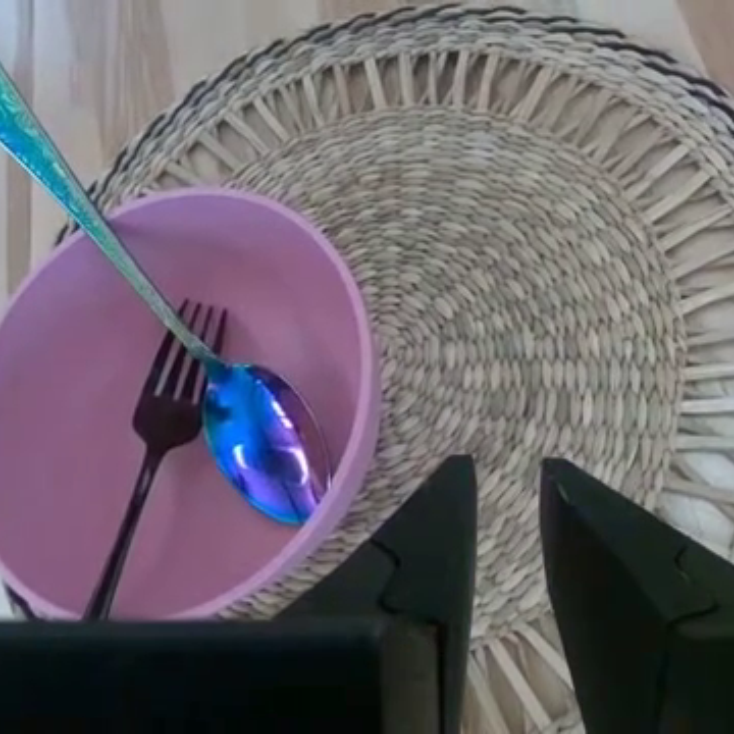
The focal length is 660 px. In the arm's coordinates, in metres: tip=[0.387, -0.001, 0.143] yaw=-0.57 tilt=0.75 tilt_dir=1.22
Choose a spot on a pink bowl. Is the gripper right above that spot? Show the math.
Pink bowl: at (47, 408)
Going straight down, the gripper lands at: (555, 561)
Gap right in the image ≈ -0.187 m
Gap up in the image ≈ 0.053 m
Image right, in the arm's axes = (cos(yaw), sin(yaw)) = (cos(-0.57), sin(-0.57)) = (0.842, -0.540)
Image up, in the arm's axes = (-sin(yaw), cos(yaw)) = (0.540, 0.842)
Move = gap right · image right + gap up · image up = -0.187 · (0.842, -0.540) + 0.053 · (0.540, 0.842) = (-0.129, 0.146) m
New position = tip + move = (0.387, -0.001) + (-0.129, 0.146) = (0.258, 0.145) m
Distance to move = √((-0.129)² + 0.146²) = 0.195 m
Lined up (within 0.02 m)? 0.195 ≥ 0.02, so no
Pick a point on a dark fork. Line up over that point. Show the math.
Dark fork: at (168, 421)
Going straight down, the gripper lands at: (555, 561)
Gap right in the image ≈ -0.143 m
Gap up in the image ≈ 0.050 m
Image right, in the arm's axes = (cos(yaw), sin(yaw)) = (cos(-0.57), sin(-0.57)) = (0.842, -0.540)
Image up, in the arm's axes = (-sin(yaw), cos(yaw)) = (0.540, 0.842)
Move = gap right · image right + gap up · image up = -0.143 · (0.842, -0.540) + 0.050 · (0.540, 0.842) = (-0.093, 0.119) m
New position = tip + move = (0.387, -0.001) + (-0.093, 0.119) = (0.294, 0.118) m
Distance to move = √((-0.093)² + 0.119²) = 0.151 m
Already lined up (within 0.02 m)? 0.151 ≥ 0.02, so no
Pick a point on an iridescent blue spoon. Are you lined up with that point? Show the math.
Iridescent blue spoon: at (259, 437)
Going straight down, the gripper lands at: (555, 561)
Gap right in the image ≈ -0.106 m
Gap up in the image ≈ 0.043 m
Image right, in the arm's axes = (cos(yaw), sin(yaw)) = (cos(-0.57), sin(-0.57)) = (0.842, -0.540)
Image up, in the arm's axes = (-sin(yaw), cos(yaw)) = (0.540, 0.842)
Move = gap right · image right + gap up · image up = -0.106 · (0.842, -0.540) + 0.043 · (0.540, 0.842) = (-0.066, 0.093) m
New position = tip + move = (0.387, -0.001) + (-0.066, 0.093) = (0.321, 0.092) m
Distance to move = √((-0.066)² + 0.093²) = 0.114 m
Lined up (within 0.02 m)? 0.114 ≥ 0.02, so no
